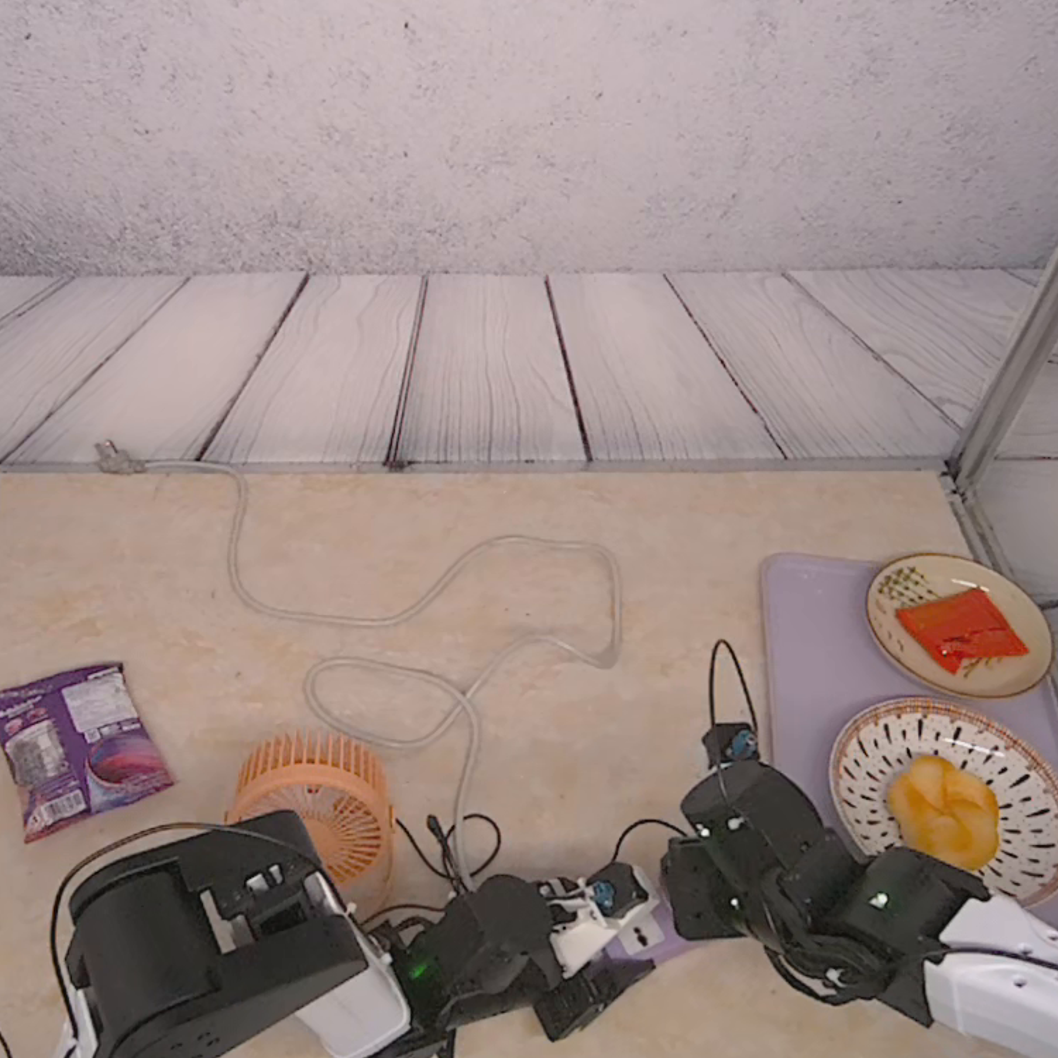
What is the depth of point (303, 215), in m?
1.028
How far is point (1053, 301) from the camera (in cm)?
107.2
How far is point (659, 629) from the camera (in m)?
1.090
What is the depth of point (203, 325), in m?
1.127
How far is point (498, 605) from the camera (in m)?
1.115
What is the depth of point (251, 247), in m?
1.054
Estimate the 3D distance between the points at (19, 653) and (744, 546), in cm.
77.6
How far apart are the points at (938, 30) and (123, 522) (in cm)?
92.3
